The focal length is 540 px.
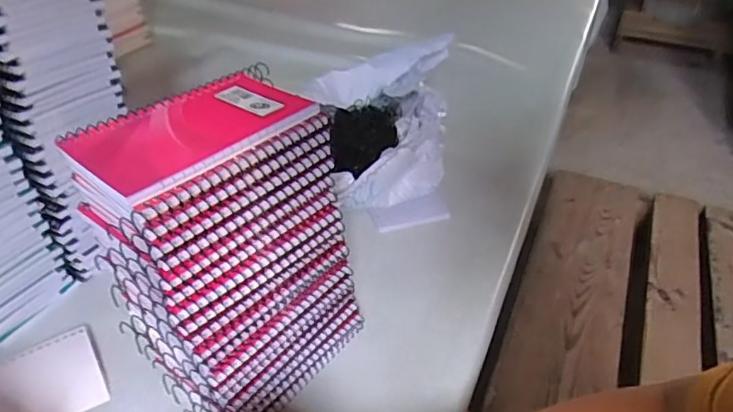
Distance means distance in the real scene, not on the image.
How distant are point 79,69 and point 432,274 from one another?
0.351m

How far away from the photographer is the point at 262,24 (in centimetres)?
100.2

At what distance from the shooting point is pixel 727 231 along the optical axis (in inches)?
59.22

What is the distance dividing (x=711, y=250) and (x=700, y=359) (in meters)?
0.376

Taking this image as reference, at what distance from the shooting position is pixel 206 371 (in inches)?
12.97

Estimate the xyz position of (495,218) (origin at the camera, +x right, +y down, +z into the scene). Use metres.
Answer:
(0.141, 0.014, 0.593)

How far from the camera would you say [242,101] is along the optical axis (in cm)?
34.2

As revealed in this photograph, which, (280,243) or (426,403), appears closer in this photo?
(280,243)

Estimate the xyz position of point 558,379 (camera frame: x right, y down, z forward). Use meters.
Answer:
(0.408, 0.368, 1.150)

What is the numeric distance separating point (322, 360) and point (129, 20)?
2.452 ft

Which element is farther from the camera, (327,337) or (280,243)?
(327,337)

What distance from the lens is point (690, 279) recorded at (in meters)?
1.359

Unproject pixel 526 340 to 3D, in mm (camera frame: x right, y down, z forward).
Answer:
(353, 297, 1192)

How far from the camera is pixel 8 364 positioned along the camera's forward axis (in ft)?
1.382

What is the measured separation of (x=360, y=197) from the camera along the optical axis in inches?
20.49

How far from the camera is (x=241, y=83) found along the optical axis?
1.199 feet

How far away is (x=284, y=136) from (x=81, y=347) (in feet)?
0.872

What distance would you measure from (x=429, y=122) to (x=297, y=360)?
0.921 feet

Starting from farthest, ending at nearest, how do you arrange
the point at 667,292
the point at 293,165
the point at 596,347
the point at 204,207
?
the point at 667,292 → the point at 596,347 → the point at 293,165 → the point at 204,207

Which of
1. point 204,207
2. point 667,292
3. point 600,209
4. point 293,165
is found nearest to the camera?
point 204,207

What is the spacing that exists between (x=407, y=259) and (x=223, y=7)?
82.3cm

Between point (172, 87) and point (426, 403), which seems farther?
point (172, 87)

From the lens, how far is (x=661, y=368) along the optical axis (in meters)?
1.215
